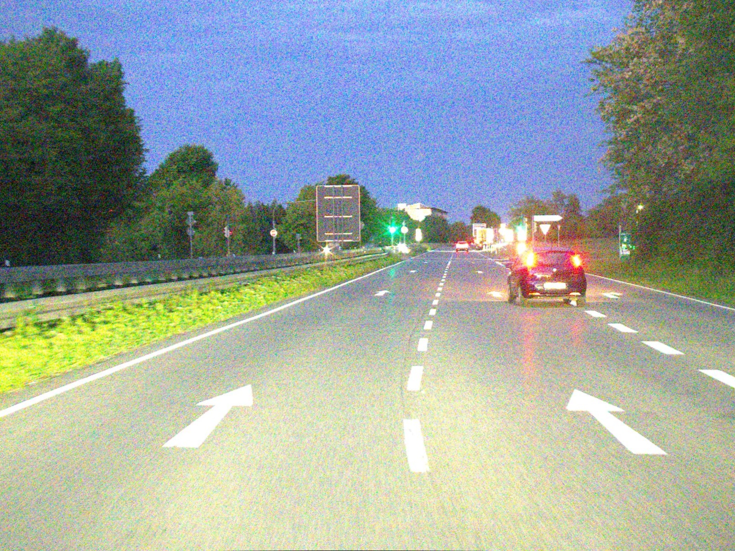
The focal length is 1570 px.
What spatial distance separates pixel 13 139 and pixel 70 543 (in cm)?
5823

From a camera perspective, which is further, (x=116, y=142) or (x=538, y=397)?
(x=116, y=142)

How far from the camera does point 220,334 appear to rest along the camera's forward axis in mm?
25142

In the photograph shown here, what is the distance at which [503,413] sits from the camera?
46.7ft

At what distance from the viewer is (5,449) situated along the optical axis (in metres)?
11.3

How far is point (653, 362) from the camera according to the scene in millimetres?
20565

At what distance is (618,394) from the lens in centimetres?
1636

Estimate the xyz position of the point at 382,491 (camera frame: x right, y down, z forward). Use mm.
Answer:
(92, 1323, 9703)

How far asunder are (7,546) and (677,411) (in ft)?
27.5

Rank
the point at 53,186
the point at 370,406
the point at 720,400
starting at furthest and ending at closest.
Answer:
1. the point at 53,186
2. the point at 720,400
3. the point at 370,406

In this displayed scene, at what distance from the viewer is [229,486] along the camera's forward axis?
9.84 meters

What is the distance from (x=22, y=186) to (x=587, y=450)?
59.7 meters

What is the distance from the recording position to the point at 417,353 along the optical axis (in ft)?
71.3

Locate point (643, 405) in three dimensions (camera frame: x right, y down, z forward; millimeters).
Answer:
(2655, 1240, 15211)

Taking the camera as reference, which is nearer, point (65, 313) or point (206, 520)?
point (206, 520)

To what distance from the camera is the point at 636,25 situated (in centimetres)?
7472

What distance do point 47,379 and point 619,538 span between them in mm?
9612

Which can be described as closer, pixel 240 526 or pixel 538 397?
pixel 240 526

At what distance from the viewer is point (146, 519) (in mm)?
8740

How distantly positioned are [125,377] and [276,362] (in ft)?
9.63

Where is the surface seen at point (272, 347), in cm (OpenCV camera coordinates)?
(-137, 102, 2258)

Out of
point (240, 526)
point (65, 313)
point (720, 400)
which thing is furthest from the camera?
point (65, 313)

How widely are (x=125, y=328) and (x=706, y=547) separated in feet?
46.9
